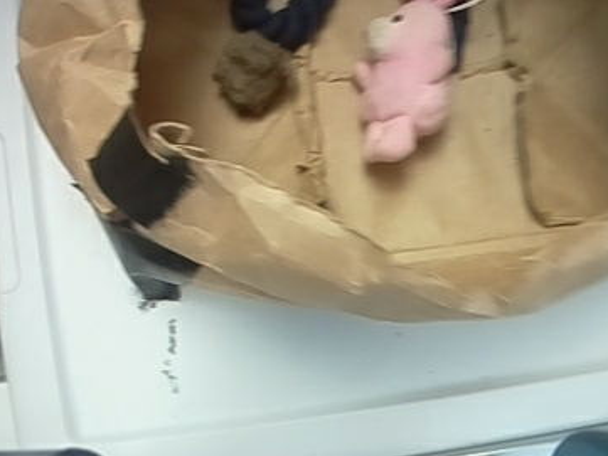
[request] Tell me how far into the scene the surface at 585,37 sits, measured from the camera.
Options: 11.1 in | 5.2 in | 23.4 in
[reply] 11.1 in
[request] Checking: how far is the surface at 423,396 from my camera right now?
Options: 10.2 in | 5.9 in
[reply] 10.2 in
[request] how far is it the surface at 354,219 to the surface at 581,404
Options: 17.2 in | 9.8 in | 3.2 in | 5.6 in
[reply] 5.6 in
